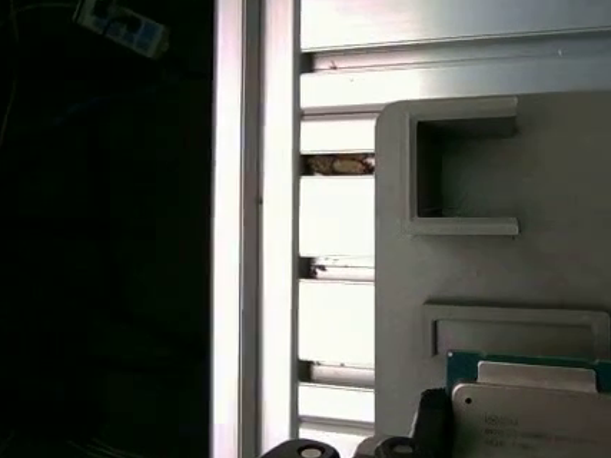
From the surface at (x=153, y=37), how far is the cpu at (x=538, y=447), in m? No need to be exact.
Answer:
About 1.18 metres
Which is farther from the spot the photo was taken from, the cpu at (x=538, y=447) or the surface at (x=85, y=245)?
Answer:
The surface at (x=85, y=245)
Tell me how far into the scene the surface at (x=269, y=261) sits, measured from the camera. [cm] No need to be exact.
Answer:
About 20 centimetres
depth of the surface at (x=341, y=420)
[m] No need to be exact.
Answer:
About 0.19 metres
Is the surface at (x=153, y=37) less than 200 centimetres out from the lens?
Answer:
Yes
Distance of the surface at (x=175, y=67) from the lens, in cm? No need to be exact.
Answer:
About 115 centimetres
